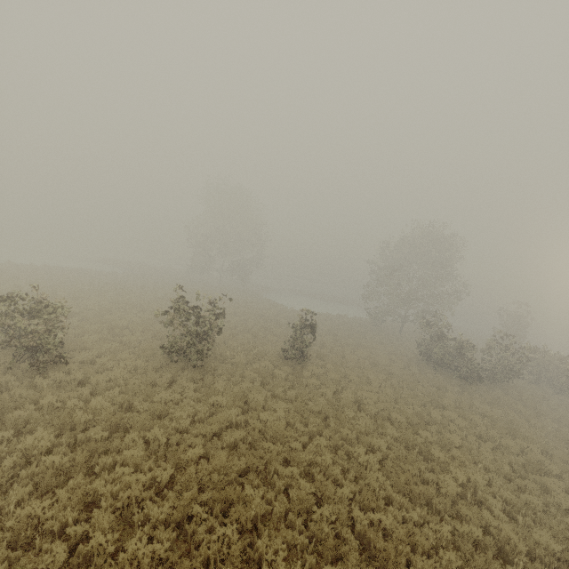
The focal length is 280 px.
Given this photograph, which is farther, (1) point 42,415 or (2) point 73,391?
(2) point 73,391

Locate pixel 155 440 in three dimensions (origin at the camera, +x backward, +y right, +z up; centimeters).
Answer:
(-849, -386, -466)

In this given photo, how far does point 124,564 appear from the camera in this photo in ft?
16.6

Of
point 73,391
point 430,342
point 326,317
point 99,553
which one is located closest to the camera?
point 99,553

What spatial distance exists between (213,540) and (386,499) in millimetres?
5048

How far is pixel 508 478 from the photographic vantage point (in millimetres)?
10359

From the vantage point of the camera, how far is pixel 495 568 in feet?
21.4

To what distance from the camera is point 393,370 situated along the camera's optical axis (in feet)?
67.3

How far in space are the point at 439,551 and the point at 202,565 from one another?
540 cm

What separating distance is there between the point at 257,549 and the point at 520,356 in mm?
23007

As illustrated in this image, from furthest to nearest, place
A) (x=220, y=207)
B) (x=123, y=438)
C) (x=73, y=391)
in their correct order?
(x=220, y=207) → (x=73, y=391) → (x=123, y=438)

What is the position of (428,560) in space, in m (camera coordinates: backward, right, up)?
(-6.15, 3.10, -5.97)

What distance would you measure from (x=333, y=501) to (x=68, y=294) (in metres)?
24.7

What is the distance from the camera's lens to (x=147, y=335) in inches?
652

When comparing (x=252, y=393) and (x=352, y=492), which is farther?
(x=252, y=393)

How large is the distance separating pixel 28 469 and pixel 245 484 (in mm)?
4935

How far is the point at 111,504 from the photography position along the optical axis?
20.4 ft

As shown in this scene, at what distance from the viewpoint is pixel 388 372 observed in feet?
62.7

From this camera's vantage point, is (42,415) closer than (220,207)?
Yes

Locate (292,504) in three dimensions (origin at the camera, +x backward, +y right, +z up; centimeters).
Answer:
(-740, 22, -572)
